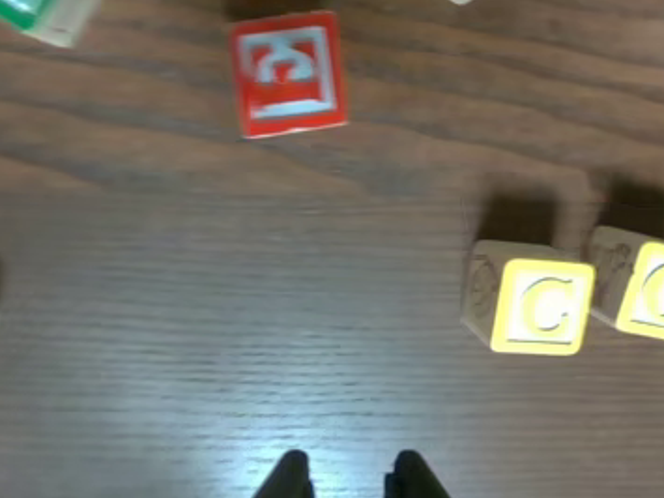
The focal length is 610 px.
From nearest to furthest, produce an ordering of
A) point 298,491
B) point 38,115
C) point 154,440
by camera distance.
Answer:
1. point 298,491
2. point 38,115
3. point 154,440

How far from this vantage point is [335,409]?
0.716 feet

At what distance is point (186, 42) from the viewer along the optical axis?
18.9cm

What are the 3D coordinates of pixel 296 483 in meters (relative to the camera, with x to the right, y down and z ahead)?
(-0.005, 0.031, 0.080)

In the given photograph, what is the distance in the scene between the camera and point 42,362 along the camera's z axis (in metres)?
0.203

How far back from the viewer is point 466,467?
0.751 ft

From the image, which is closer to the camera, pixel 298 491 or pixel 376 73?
pixel 298 491

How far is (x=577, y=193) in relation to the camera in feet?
0.696

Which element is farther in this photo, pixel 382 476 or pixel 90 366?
pixel 382 476

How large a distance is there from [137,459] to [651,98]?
0.220 m

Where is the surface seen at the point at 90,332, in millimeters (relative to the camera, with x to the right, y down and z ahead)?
(-80, 28, 203)

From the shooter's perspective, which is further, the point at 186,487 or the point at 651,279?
the point at 186,487

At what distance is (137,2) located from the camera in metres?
0.186

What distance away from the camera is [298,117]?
167 mm

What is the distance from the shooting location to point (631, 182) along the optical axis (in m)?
0.214

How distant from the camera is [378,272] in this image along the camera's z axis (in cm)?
21.0

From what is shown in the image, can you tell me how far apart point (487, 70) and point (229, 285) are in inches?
4.38

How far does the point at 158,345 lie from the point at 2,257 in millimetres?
56

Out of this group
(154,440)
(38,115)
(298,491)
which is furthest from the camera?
(154,440)

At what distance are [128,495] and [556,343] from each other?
0.518ft

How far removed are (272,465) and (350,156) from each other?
4.50 inches

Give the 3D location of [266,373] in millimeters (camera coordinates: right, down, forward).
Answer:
(-23, 44, 213)
